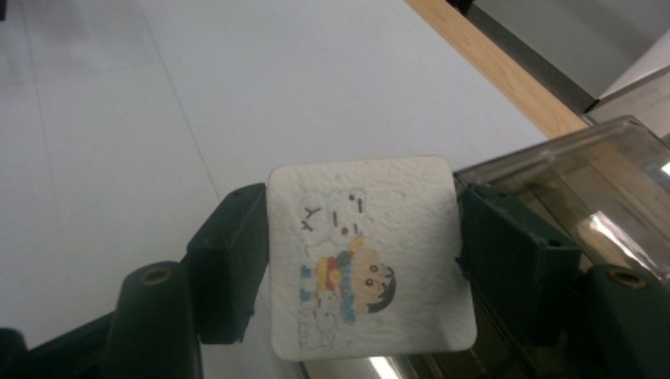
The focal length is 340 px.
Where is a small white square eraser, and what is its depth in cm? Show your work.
Pixel: (370, 288)
Edges: (362, 162), (375, 354)
Apparent size = √((375 − 362)² + (354 − 162)²) = 192 px
Actual size ≈ 4.7 cm
Depth = focal length × actual size / apparent size = 340 × 4.7 / 192 = 8.3 cm
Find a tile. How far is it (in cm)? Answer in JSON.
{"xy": [89, 35], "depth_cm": 29.6}
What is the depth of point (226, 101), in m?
0.28
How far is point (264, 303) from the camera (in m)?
0.20
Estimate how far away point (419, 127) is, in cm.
30.6
